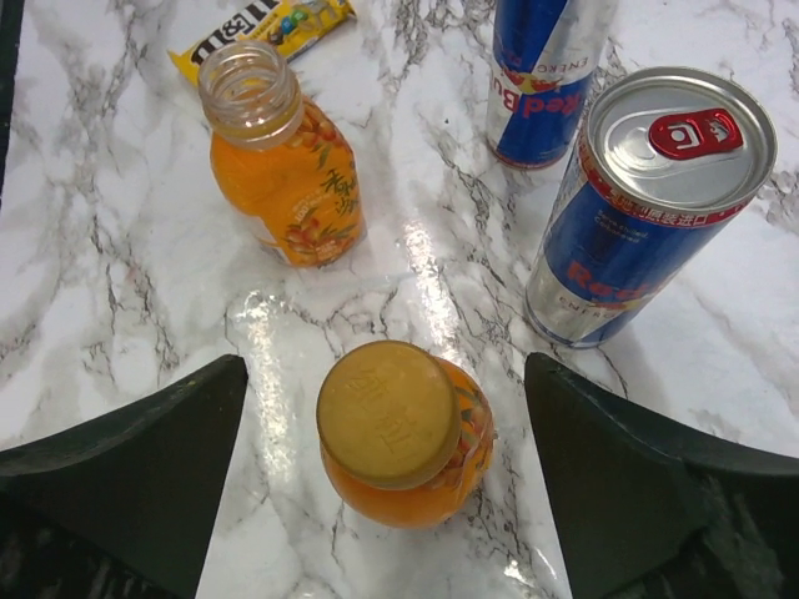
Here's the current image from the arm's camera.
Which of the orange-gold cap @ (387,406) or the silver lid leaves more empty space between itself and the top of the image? the orange-gold cap
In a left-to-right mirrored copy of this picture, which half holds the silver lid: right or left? left
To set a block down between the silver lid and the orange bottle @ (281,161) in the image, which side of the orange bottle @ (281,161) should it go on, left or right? right
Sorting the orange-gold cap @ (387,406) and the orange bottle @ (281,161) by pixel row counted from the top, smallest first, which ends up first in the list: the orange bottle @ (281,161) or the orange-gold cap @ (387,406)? the orange bottle
